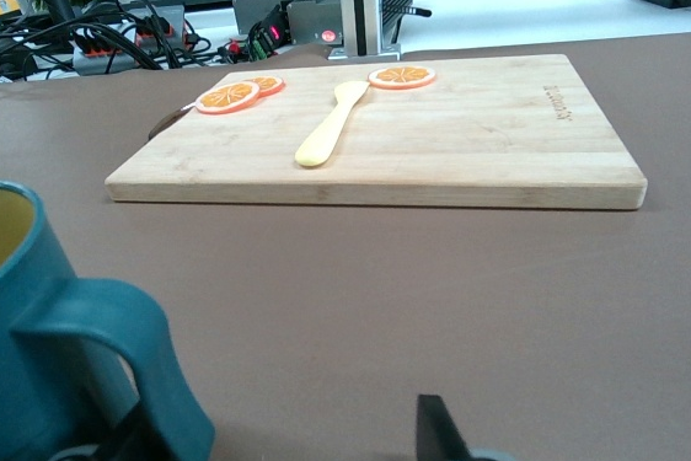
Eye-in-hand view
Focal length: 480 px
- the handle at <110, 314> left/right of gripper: Left.
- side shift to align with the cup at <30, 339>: 56mm left.
